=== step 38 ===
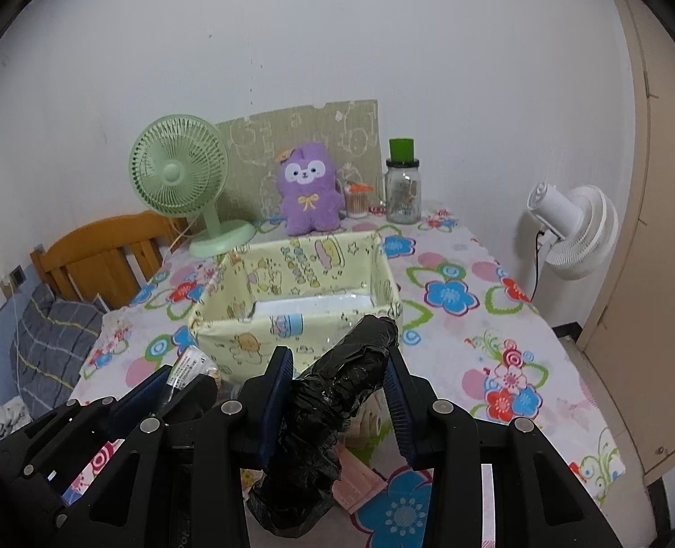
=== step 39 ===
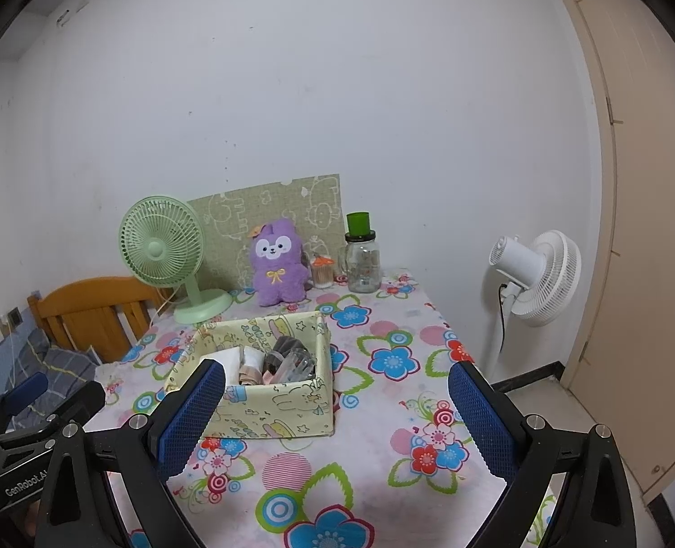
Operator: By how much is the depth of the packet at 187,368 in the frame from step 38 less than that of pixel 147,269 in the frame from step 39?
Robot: 39.6cm
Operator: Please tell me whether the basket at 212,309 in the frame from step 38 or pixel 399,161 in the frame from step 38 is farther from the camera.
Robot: Pixel 399,161 in the frame from step 38
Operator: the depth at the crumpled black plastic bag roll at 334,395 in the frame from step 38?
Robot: 8.9cm
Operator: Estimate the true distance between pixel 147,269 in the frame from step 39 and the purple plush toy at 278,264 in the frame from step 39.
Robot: 31.5cm
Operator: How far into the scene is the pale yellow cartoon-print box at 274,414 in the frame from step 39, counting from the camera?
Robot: 27.7cm
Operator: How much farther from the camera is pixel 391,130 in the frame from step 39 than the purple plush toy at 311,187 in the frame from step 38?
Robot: 9.0cm
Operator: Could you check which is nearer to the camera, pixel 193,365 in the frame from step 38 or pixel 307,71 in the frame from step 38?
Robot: Pixel 193,365 in the frame from step 38
